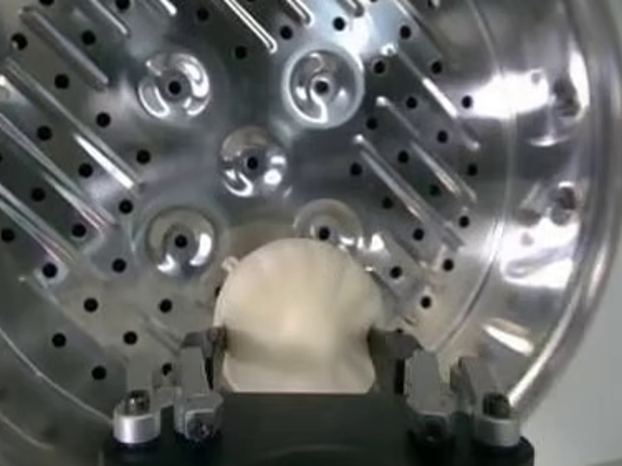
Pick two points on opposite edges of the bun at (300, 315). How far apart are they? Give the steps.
Physical size ≈ 7.3 cm
Edges: (215, 315), (381, 315)
Size in the image = 381 - 215 = 166 px
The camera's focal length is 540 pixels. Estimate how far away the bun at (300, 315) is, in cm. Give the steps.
Distance from the camera = focal length * physical size / size in the image = 540 * 7.3 / 166 = 23.7 cm
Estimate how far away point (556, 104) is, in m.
0.257
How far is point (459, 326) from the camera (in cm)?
29.1
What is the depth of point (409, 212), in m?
0.287
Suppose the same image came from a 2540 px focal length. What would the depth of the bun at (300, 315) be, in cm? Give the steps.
Distance from the camera = focal length * physical size / size in the image = 2540 * 7.3 / 166 = 111.7 cm
